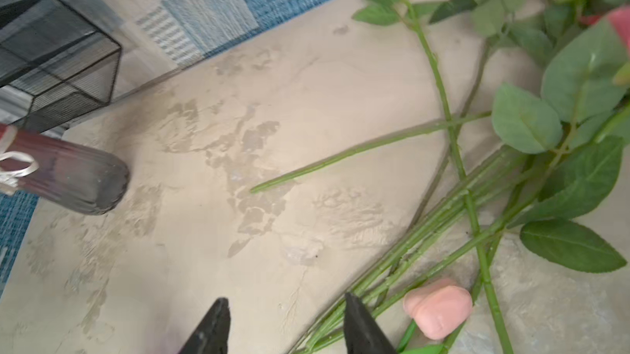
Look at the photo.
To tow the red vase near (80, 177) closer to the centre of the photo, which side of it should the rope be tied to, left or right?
Right

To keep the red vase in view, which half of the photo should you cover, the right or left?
Right

